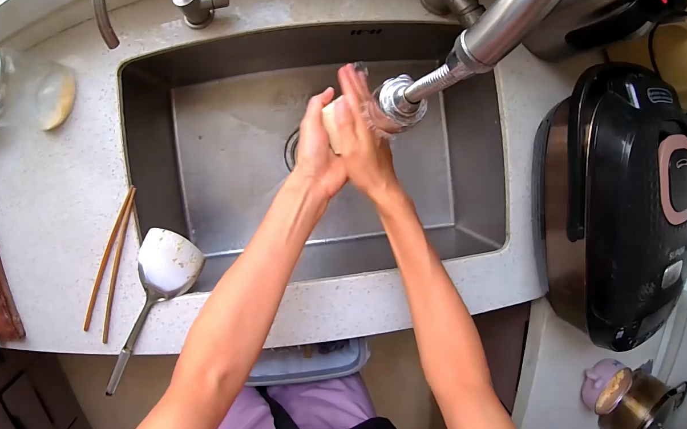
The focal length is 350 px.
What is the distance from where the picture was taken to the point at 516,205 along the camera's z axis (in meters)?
0.498

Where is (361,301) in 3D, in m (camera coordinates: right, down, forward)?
(0.026, 0.122, 0.488)

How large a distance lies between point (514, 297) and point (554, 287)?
0.124 m

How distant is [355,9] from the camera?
42.1 cm

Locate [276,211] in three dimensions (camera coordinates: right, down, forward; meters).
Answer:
(-0.068, -0.003, 0.357)

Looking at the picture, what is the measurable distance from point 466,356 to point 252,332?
22.1 centimetres

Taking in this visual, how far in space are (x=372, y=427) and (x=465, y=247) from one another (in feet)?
1.371

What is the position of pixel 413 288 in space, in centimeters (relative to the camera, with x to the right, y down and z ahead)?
(7.6, 8.0, 37.0)

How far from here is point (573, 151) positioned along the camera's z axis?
33.0cm

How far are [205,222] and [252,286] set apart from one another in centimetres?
40.3

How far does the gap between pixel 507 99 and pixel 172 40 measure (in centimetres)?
49.1

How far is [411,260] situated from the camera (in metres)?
0.368

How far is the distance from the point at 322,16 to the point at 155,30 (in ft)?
0.777

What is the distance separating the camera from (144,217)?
1.837ft

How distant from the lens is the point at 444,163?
0.715 metres

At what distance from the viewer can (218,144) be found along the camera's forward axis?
2.120 ft

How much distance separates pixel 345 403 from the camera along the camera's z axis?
1.836ft

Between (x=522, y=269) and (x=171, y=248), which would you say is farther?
(x=522, y=269)

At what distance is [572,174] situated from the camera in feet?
1.112
